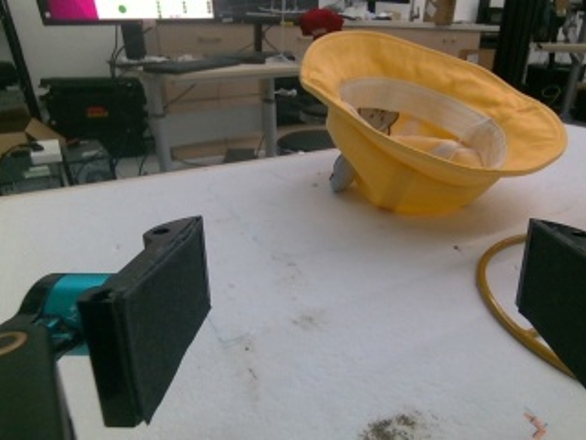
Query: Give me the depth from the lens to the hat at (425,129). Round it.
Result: The hat at (425,129) appears at a camera distance of 40 cm.
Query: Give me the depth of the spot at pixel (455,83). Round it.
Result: The spot at pixel (455,83) appears at a camera distance of 39 cm.
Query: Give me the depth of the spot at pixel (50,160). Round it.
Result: The spot at pixel (50,160) appears at a camera distance of 140 cm.
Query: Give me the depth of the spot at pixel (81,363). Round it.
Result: The spot at pixel (81,363) appears at a camera distance of 18 cm.
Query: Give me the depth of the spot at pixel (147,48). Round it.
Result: The spot at pixel (147,48) appears at a camera distance of 234 cm.
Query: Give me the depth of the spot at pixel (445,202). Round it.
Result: The spot at pixel (445,202) appears at a camera distance of 30 cm.
